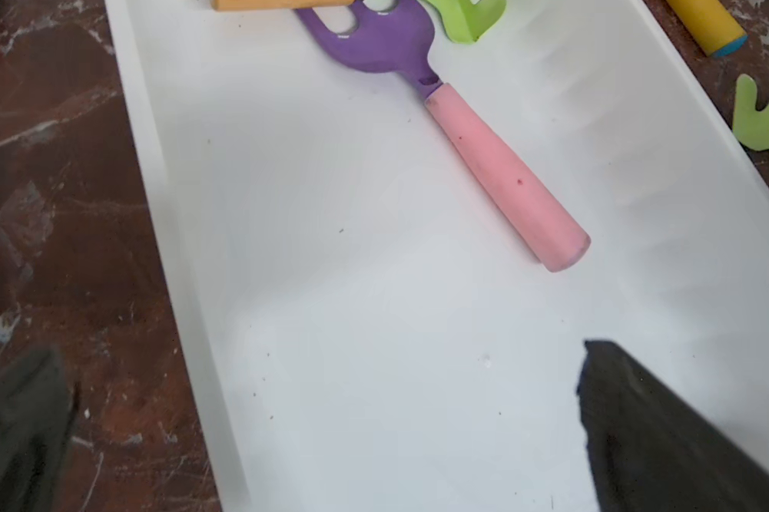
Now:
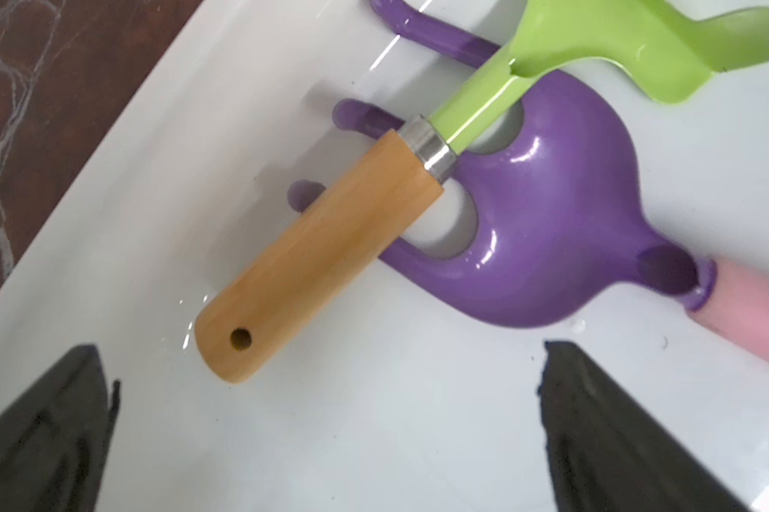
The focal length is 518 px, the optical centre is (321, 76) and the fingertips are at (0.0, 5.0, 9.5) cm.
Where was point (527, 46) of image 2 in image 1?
out of view
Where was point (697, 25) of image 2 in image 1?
[473, 8]
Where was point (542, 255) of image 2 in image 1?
[373, 52]
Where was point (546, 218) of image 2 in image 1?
[384, 41]
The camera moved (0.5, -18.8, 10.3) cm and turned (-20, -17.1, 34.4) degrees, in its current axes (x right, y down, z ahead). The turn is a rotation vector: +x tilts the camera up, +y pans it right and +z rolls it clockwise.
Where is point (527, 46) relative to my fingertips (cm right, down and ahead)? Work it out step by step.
Same point in image 1: out of view, so can't triangulate
Estimated depth ~ 14.8 cm
Right of the camera = (x - centre x) * depth / focal length = (527 - 321) * 14.8 / 518 = 5.9 cm
Down from the camera = (y - centre y) * depth / focal length = (46 - 76) * 14.8 / 518 = -0.9 cm
Offset = (right, down, depth) - fingertips = (5.9, -0.9, 14.8) - (0.0, 5.0, 9.5) = (5.9, -5.9, 5.3) cm
Would the fingertips close on that exact spot? no
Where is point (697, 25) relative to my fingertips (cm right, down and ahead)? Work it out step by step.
Same point in image 1: (473, 8)
Lens distortion: small
With the camera's turn undone = (473, 8) rotated by (20, 17.1, -34.4) degrees = (541, -366)
Parallax in y = -366 - 25 = -391 px
Pixels from centre = -366 - 76 = -442 px
Depth = (focal length * move down - pixels from centre * move ahead) / parallax = (518 * (-18.8) - (-442) * 10.3) / (-391) = (-9738.4 - (-4552.6)) / (-391) = -5185.8 / (-391) = 13.3 cm
Right of the camera = (x - centre x) * depth / focal length = (697 - 321) * 13.3 / 518 = 9.7 cm
Down from the camera = (y - centre y) * depth / focal length = (25 - 76) * 13.3 / 518 = -1.3 cm
Offset = (right, down, depth) - fingertips = (9.7, -1.3, 13.3) - (0.0, 5.0, 9.5) = (9.7, -6.3, 3.8) cm
Would the fingertips close on that exact spot? no
